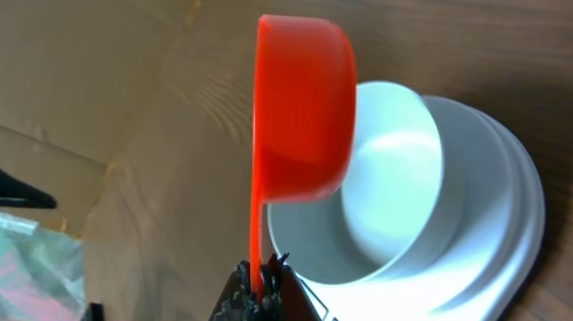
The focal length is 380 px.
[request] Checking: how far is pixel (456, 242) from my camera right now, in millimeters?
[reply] Roughly 202 millimeters.
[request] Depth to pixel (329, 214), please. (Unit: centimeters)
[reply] Roughly 26.6 centimeters.
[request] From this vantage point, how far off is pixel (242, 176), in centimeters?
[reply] Its depth is about 45.4 centimeters.
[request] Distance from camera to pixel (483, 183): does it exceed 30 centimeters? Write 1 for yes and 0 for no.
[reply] 0
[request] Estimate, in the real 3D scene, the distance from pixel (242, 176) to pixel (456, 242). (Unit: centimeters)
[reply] About 28.9 centimeters apart.
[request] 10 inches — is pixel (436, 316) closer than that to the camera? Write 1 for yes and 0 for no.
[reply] 1
